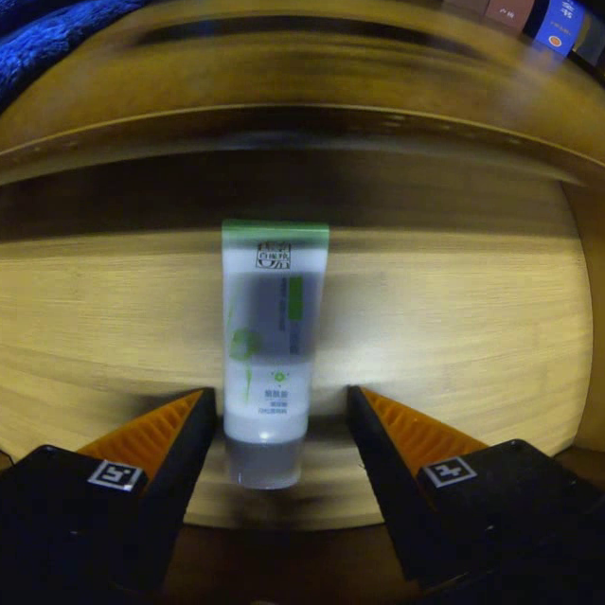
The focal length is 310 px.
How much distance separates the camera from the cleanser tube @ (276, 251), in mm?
around 125 millimetres
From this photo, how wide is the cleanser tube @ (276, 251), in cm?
around 3.8 centimetres
